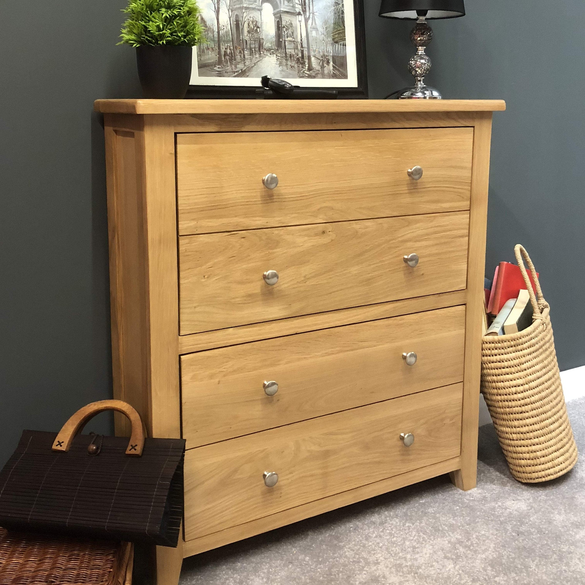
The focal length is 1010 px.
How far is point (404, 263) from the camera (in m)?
2.432
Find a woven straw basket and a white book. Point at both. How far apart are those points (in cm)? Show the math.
Woven straw basket: at (529, 394), depth ≈ 264.1 cm
White book: at (501, 319), depth ≈ 272.9 cm
Difference across the image ≈ 20.1 cm
Depth difference = 272.9 - 264.1 = 8.8 cm
Total distance = √(difference across the image² + depth difference²) = √(20.1² + 8.8²) = 21.9 cm
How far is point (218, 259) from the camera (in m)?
2.197
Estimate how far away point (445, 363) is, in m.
2.564
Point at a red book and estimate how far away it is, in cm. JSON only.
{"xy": [507, 286], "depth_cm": 284.3}
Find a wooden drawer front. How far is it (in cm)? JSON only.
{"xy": [319, 177], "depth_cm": 227.3}
